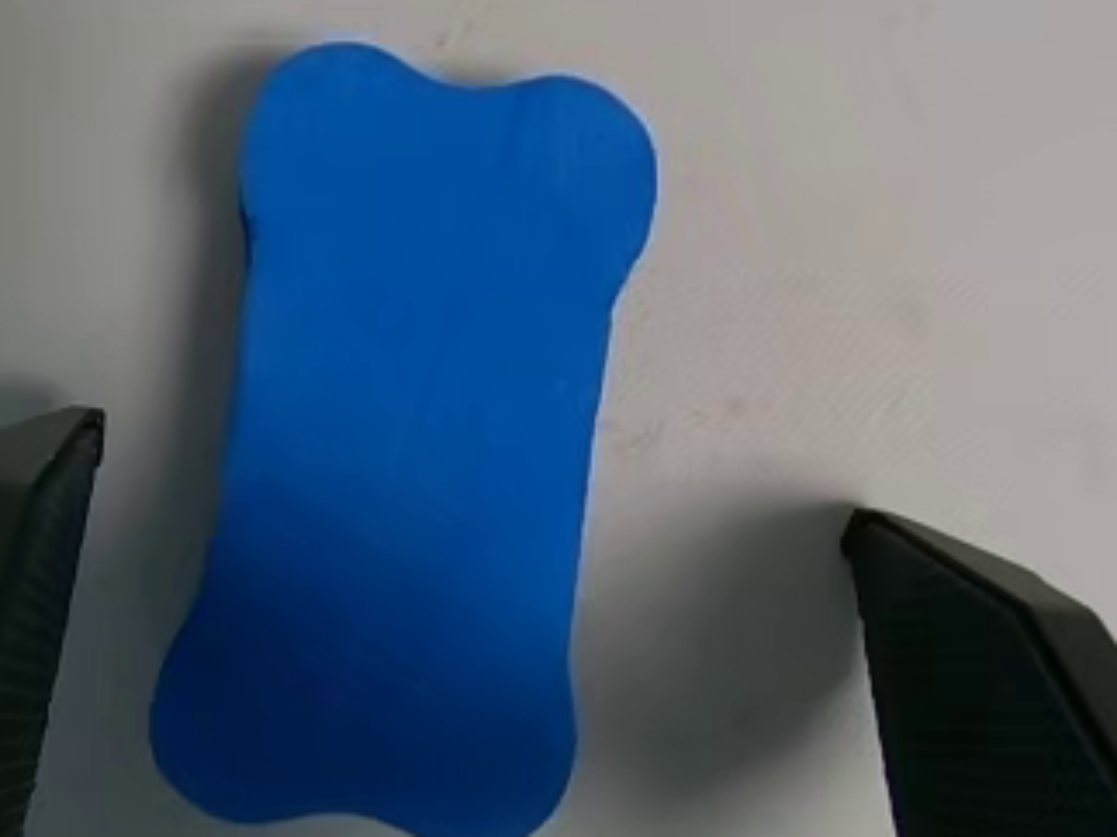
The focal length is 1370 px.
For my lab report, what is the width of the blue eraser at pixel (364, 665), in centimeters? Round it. 4 centimeters.
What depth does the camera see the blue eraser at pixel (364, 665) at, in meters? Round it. 0.14 meters.
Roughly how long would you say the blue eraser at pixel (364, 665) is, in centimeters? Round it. 8 centimeters.
